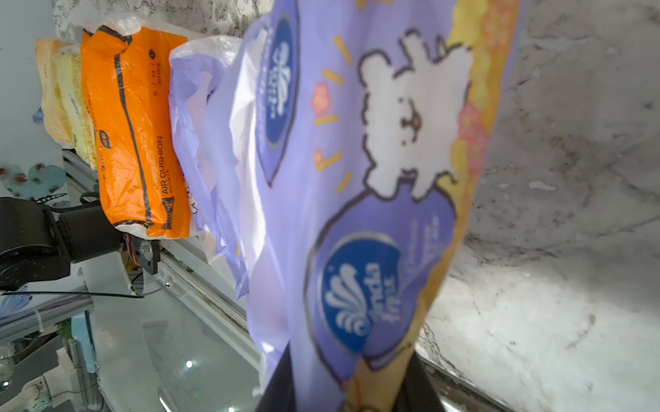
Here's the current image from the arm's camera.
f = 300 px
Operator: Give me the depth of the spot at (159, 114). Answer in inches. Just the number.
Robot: 8.3
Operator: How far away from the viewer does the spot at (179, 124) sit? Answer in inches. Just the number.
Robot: 7.6
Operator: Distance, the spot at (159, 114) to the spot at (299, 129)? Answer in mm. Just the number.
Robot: 192
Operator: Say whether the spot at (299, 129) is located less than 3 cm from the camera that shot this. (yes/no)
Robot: no
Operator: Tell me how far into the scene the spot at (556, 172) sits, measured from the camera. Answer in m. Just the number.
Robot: 0.119
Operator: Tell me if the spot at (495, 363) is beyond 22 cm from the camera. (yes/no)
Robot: no
